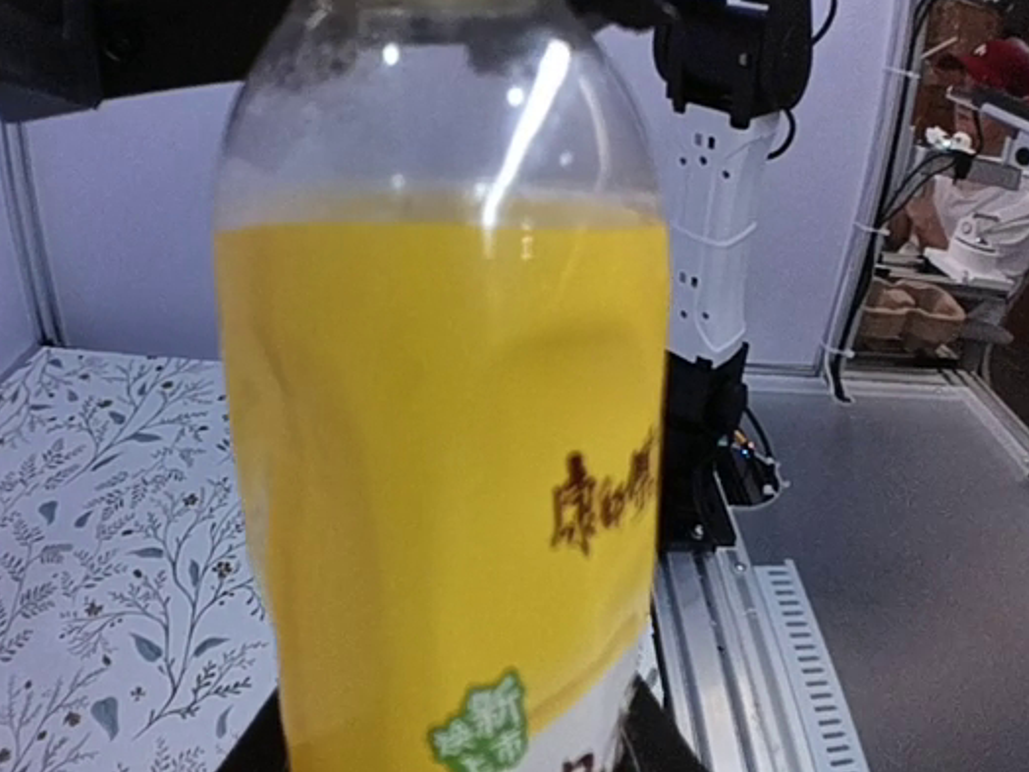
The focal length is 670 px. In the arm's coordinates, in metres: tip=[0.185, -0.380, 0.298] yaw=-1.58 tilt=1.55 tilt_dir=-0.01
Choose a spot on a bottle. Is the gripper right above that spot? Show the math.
Bottle: at (446, 266)
Going straight down, the gripper lands at: (461, 670)
Gap right in the picture ~ -0.004 m
Gap up in the picture ~ -0.019 m (as if seen from straight overhead; perspective puts the point's pixel above the landing spot)
Picture right, in the arm's axes = (cos(yaw), sin(yaw)) = (cos(-1.58), sin(-1.58)) = (-0.009, -1.000)
Picture up, in the arm's axes = (-sin(yaw), cos(yaw)) = (1.000, -0.009)
Move = gap right * picture right + gap up * picture up = -0.004 * (-0.009, -1.000) + (-0.019) * (1.000, -0.009) = (-0.019, 0.004) m
Goal = tip + move = (0.185, -0.380) + (-0.019, 0.004) = (0.166, -0.376) m
Distance to move = sqrt((-0.019)**2 + 0.004**2) = 0.019 m
Lined up (within 0.02 m)? 0.019 < 0.02, so yes
